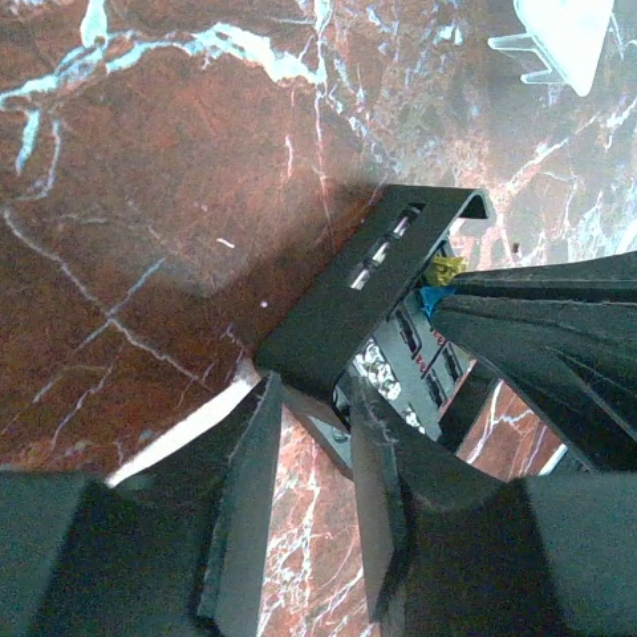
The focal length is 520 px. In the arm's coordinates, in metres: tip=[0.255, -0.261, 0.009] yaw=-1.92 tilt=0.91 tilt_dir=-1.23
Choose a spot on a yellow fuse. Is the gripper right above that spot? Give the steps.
Yellow fuse: at (442, 268)
Where the gripper would land: (294, 382)
Offset right in the image ≈ 0.054 m
Offset up in the image ≈ 0.027 m
Image right, in the arm's axes = (cos(yaw), sin(yaw)) = (cos(-1.92), sin(-1.92)) = (-0.342, -0.940)
Image up, in the arm's axes = (-sin(yaw), cos(yaw)) = (0.940, -0.342)
Move = offset right · image right + offset up · image up = 0.054 · (-0.342, -0.940) + 0.027 · (0.940, -0.342) = (0.007, -0.060) m
Goal = tip + move = (0.255, -0.261) + (0.007, -0.060) = (0.262, -0.321) m
Distance to move = √(0.007² + (-0.060)²) = 0.060 m
Lined up (within 0.02 m)? 0.060 ≥ 0.02, so no
